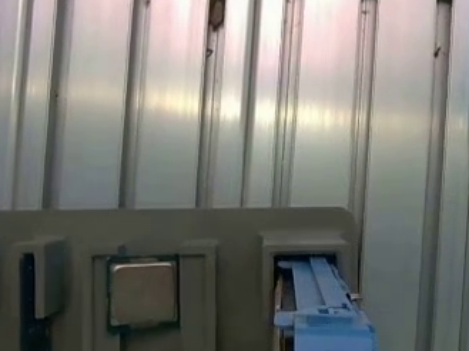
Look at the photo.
Teleop here, how wide is the small silver chip so I can set the jaws? I need it in centimetres. Digits only.
Answer: 3.1
